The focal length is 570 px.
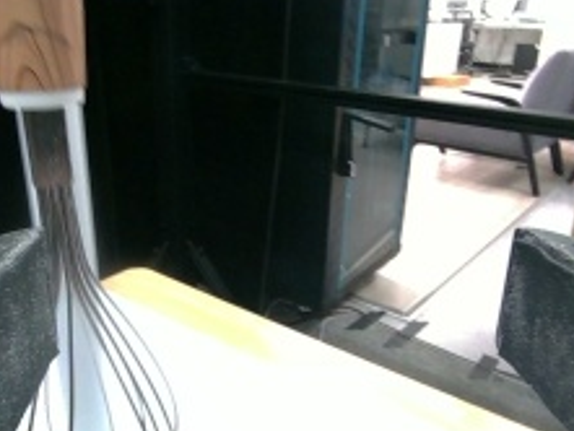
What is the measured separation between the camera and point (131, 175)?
61.09 inches

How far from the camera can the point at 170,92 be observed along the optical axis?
1.488 metres

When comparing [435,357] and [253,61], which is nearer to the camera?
[253,61]

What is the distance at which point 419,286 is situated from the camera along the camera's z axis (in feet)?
6.988

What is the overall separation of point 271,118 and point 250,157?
13.5 cm

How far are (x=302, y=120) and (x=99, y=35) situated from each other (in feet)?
1.869

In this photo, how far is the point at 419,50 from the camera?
6.438ft

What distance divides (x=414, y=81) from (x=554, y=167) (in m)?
1.913

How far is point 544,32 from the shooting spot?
173.16 inches

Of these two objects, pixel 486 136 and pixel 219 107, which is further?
pixel 486 136

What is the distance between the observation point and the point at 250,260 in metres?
1.694

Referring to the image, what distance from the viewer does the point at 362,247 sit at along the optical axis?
2006 millimetres

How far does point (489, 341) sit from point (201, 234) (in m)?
0.961

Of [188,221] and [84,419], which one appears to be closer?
[84,419]

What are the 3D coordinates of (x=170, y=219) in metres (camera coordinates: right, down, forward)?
(-0.347, 0.012, 1.652)

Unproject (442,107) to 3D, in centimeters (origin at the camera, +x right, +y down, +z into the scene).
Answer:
(30.1, -20.9, 113.4)

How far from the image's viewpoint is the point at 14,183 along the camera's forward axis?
1327mm

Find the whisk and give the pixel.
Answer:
(27, 9)
